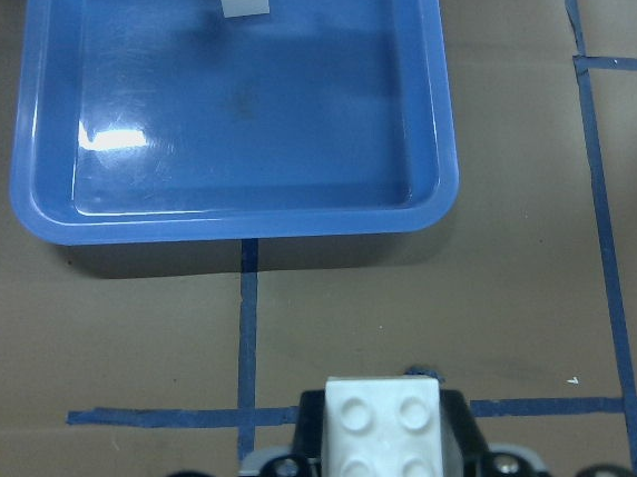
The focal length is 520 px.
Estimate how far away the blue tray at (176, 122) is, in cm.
31.4
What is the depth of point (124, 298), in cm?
31.4
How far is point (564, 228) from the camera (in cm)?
34.8
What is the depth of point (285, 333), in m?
0.317
